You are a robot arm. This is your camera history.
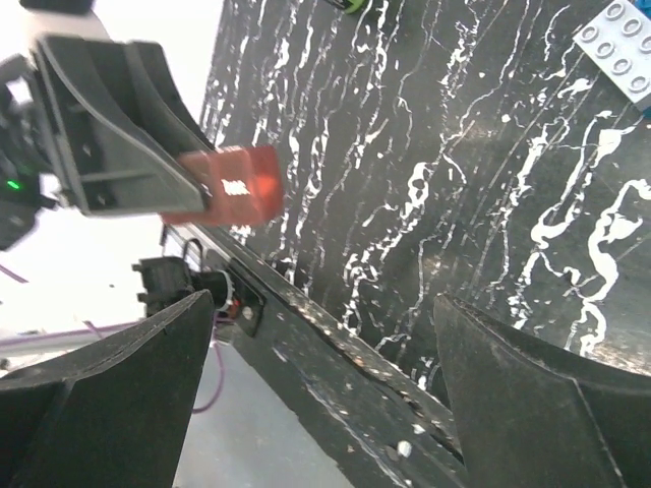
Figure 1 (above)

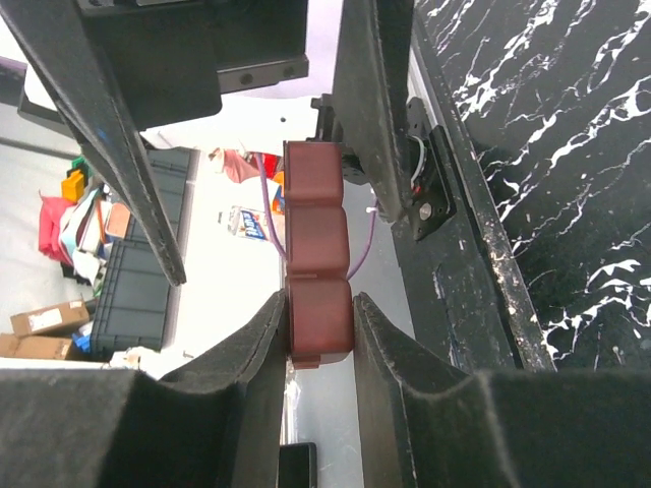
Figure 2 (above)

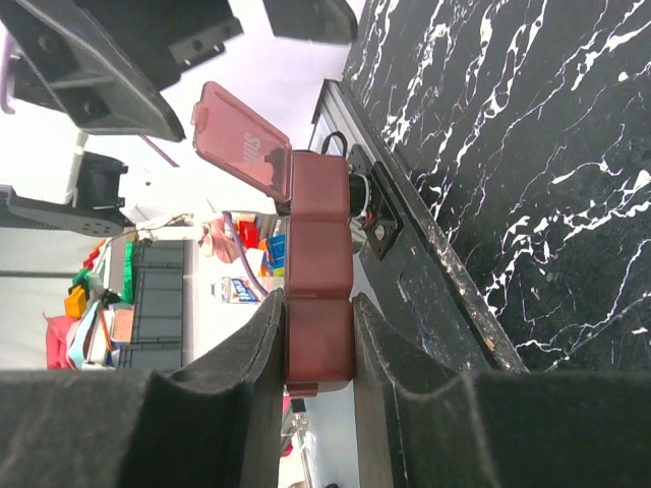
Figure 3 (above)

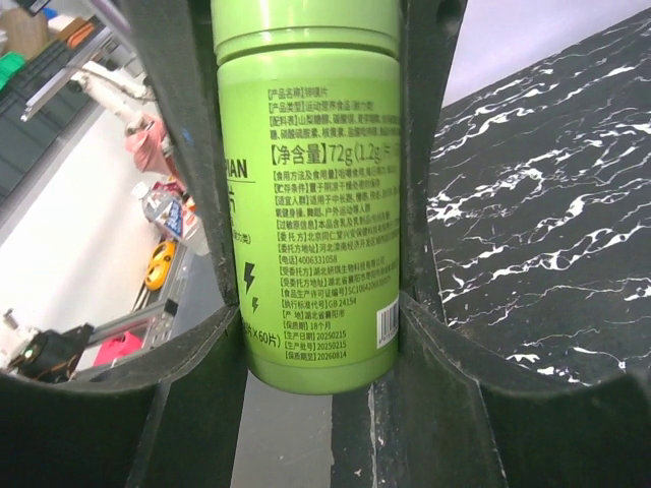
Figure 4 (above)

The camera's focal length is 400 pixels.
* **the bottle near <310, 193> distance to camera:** 0.097 metres
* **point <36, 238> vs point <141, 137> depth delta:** 0.727 metres
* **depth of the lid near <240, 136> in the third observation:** 0.124 metres
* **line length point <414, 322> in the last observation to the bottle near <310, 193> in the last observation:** 0.046 metres
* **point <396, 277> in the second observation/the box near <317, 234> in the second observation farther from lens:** point <396, 277> in the second observation
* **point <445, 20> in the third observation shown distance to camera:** 0.437 metres
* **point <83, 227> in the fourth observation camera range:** 2.287 metres
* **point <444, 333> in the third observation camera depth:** 0.419 metres
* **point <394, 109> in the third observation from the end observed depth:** 0.144 metres
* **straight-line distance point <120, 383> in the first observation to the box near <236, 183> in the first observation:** 0.134 metres
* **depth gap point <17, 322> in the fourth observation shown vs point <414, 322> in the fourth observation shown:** 0.727 metres
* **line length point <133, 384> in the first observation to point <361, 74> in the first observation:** 0.442 metres
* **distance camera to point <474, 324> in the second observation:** 0.383 metres
